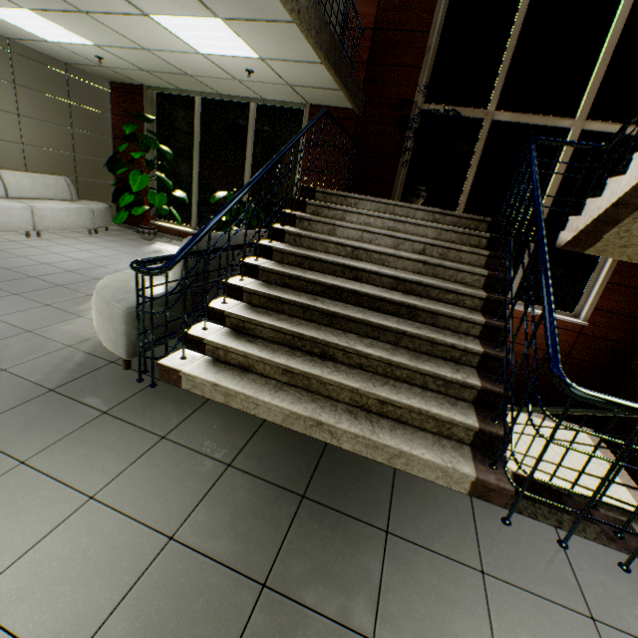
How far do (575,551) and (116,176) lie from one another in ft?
34.4

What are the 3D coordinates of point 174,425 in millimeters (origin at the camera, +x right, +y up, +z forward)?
(-1009, -744, 2234)

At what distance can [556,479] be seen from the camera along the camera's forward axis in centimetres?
465

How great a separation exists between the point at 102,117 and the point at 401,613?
10169 millimetres

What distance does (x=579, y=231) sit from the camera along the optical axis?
11.1ft

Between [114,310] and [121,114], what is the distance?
7672 millimetres

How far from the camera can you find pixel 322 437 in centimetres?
234

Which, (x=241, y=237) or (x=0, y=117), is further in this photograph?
(x=0, y=117)

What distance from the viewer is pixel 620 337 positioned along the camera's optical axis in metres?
5.83

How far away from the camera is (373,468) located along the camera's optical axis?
2.18 meters

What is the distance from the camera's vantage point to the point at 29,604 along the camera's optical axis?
1.24 meters

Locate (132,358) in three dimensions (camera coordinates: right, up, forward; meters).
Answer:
(-1.56, -0.33, 2.66)

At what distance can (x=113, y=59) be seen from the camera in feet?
18.8

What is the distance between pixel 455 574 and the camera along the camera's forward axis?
1.61 metres

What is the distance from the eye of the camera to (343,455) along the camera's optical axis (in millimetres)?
2244

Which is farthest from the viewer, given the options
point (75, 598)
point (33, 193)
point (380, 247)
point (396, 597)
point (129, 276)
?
point (33, 193)

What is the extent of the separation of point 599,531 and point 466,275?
224 centimetres

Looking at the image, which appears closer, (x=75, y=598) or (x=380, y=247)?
(x=75, y=598)

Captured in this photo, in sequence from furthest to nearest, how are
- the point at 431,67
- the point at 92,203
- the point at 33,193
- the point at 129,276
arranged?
1. the point at 92,203
2. the point at 33,193
3. the point at 431,67
4. the point at 129,276

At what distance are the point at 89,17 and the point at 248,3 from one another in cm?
263

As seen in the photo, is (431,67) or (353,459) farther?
(431,67)

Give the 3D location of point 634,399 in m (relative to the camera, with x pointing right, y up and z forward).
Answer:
(5.55, -1.41, 5.61)

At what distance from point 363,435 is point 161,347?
7.11 ft
